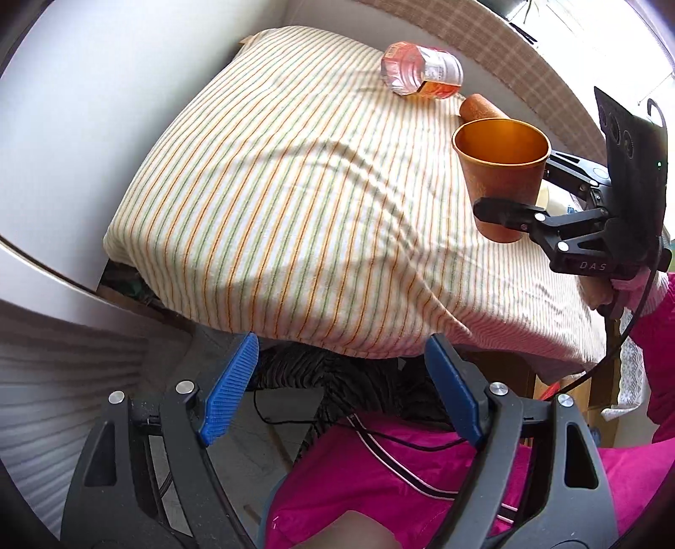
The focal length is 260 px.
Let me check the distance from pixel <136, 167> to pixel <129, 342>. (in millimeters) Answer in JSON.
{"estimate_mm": 555}
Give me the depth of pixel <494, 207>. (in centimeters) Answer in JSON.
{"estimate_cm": 14.6}
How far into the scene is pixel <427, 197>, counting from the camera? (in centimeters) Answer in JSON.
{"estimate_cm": 23.4}
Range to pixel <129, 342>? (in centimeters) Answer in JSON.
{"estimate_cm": 52.5}
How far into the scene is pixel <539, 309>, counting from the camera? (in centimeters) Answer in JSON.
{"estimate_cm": 24.8}
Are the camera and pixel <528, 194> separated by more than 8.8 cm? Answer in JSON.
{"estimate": true}
